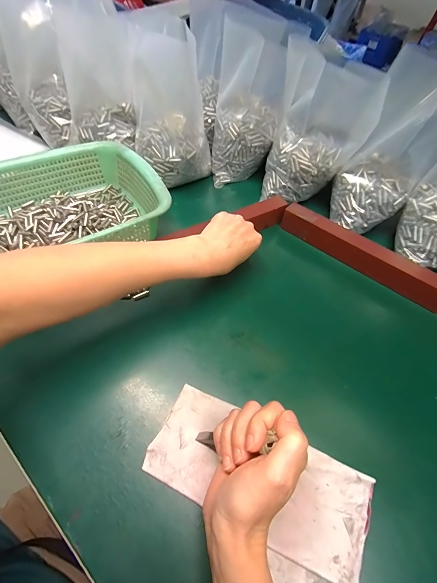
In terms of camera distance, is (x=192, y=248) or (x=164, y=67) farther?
(x=164, y=67)

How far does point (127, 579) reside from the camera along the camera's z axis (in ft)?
0.71

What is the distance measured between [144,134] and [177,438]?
0.45 metres

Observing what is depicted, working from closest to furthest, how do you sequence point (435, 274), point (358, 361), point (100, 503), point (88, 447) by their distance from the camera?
1. point (100, 503)
2. point (88, 447)
3. point (435, 274)
4. point (358, 361)

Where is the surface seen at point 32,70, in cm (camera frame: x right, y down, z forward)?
(-32.9, -39.1, 50.3)

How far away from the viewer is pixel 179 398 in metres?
0.30

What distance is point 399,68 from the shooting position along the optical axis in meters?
0.35

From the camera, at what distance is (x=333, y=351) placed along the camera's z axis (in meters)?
0.65

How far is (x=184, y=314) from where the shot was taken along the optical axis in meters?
0.64

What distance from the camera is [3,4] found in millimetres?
462

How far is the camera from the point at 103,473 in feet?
0.85

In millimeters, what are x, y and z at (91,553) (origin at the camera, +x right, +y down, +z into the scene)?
(-101, 208, 225)

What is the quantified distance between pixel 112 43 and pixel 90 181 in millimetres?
207

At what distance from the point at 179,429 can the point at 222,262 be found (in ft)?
0.60

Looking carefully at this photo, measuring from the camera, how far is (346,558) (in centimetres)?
22.6

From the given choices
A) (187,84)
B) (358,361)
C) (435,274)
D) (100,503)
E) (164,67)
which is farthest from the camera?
(358,361)

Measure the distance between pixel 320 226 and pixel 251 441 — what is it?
325mm

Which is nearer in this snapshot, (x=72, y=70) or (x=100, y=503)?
(x=100, y=503)

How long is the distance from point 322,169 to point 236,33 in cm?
22.7

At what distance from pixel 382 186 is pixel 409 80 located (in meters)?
0.12

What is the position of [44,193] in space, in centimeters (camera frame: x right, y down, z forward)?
(-28.2, -15.9, 45.9)

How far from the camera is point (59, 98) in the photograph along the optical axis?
0.53 meters

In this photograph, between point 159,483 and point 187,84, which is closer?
point 159,483
